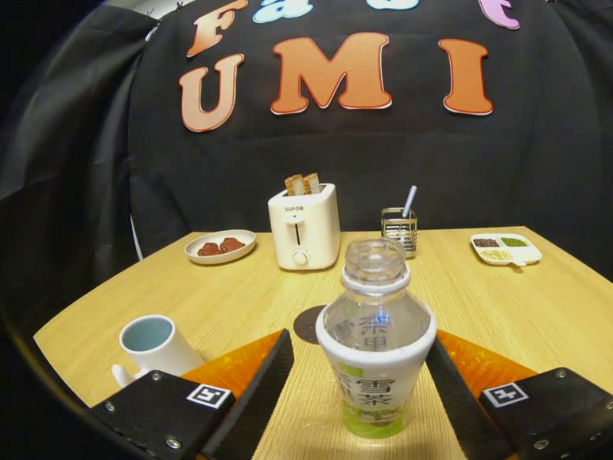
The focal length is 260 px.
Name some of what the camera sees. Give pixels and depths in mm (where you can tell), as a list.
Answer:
- clear plastic bottle [374, 345]
- white toaster [303, 231]: 496 mm
- dark round coaster [308, 324]: 358 mm
- metal utensil holder [400, 229]: 526 mm
- white cup [152, 343]
- divided dish [506, 249]: 430 mm

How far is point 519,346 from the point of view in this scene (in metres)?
0.20

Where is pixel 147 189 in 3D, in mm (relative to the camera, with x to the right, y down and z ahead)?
(-768, -211, 1056)

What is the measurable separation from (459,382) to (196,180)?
1.04m

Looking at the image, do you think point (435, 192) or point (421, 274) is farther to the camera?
point (435, 192)

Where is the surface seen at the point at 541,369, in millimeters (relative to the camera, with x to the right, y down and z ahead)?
(239, 181, 151)

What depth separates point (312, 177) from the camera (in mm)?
574

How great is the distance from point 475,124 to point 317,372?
73.1cm

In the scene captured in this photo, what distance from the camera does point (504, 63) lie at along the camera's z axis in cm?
43.1

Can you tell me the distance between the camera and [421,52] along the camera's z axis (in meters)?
0.51

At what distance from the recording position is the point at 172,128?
916 millimetres

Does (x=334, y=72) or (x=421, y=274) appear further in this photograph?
(x=334, y=72)

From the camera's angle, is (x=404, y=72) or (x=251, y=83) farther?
(x=251, y=83)

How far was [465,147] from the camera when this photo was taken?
1.868 feet

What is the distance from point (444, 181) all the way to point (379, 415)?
662 mm

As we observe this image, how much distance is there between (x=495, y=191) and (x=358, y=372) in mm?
716

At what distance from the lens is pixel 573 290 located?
237 mm

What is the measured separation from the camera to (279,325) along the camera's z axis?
36.4cm
